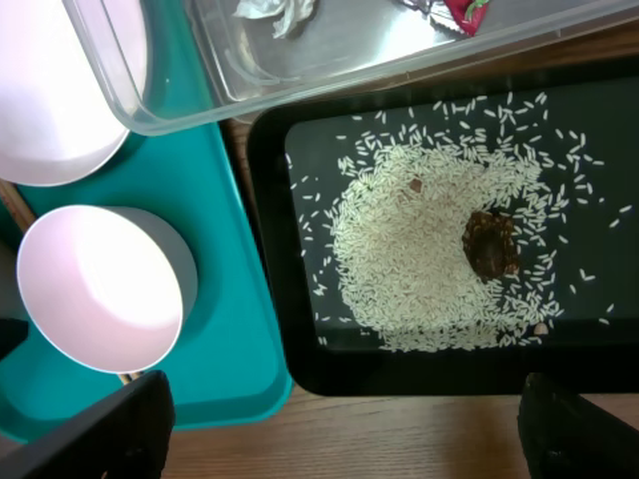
Find: distance between gripper tips and the cup seen at [105, 266]. Measure in meters.
about 0.288 metres
